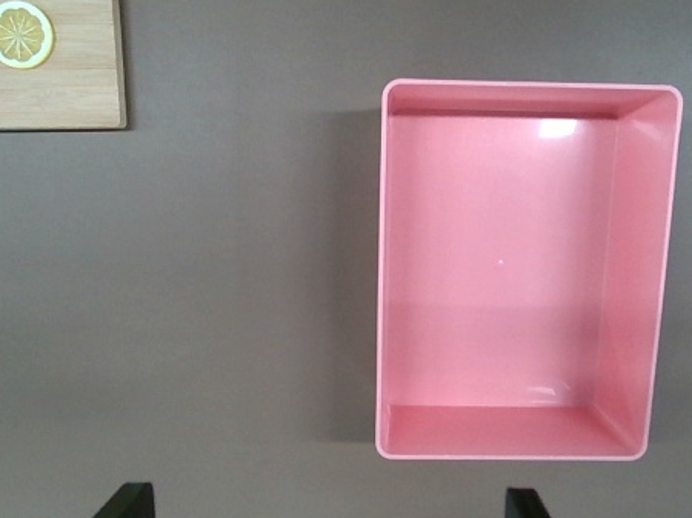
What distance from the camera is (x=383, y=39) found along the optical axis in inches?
22.23

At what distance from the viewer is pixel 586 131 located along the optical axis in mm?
569

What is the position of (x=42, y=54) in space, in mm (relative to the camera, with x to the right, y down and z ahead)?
(-279, -188, 565)

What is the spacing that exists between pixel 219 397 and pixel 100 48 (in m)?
0.35

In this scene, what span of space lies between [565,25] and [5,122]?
53.5 centimetres

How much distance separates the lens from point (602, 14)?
55.3 centimetres

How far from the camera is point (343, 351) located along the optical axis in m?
0.61

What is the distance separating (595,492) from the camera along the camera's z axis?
61.7 cm

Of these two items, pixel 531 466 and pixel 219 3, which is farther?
pixel 531 466

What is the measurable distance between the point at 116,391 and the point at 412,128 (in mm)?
403

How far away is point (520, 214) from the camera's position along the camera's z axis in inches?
22.90

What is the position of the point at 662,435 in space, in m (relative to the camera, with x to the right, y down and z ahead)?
(0.335, 0.188, 0.606)

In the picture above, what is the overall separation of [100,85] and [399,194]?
297 millimetres

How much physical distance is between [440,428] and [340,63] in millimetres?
359

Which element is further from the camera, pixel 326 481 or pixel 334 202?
pixel 326 481

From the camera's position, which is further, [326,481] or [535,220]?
[326,481]

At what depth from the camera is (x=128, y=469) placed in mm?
632

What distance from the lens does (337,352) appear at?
0.61 metres

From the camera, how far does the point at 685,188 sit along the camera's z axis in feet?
1.88

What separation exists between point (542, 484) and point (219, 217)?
1.439 ft

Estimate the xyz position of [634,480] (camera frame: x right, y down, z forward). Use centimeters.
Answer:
(31.0, 23.8, 61.3)
